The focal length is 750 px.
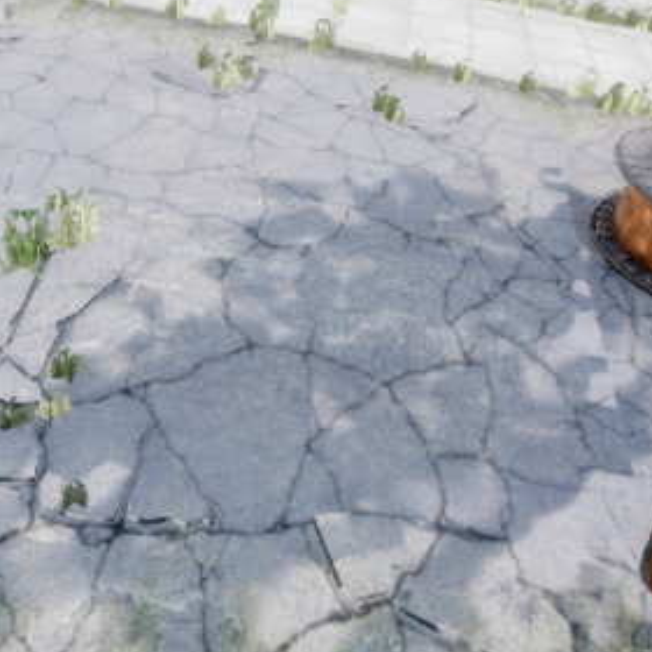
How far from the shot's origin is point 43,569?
4339 millimetres

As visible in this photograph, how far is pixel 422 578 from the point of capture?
441 centimetres

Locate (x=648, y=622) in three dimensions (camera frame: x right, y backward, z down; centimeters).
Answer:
(181, -432, 160)

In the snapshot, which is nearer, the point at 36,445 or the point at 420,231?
the point at 36,445

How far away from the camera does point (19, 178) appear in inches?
267

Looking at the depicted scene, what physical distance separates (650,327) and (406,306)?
212 centimetres

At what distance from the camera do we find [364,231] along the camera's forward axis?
6.73m

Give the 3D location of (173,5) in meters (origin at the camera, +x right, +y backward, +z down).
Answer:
(-2.04, -9.74, -4.30)

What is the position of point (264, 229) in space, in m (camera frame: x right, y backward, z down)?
(-0.51, -6.60, -0.88)

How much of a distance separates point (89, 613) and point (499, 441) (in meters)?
2.52

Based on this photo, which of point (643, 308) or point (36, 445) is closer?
point (36, 445)

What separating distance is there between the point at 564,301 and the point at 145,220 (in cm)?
362

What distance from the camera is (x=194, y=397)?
5.20 meters

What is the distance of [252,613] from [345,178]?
14.0 ft

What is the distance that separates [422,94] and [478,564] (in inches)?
241

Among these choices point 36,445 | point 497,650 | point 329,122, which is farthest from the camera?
point 329,122

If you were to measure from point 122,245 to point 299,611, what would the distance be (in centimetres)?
324

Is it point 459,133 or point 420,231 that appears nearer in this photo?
point 420,231

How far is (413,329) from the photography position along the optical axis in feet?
19.2

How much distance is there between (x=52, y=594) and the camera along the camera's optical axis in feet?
13.9

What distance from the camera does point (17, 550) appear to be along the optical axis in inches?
173

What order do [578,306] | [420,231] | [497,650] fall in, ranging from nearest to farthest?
[497,650]
[578,306]
[420,231]

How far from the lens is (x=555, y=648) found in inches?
162
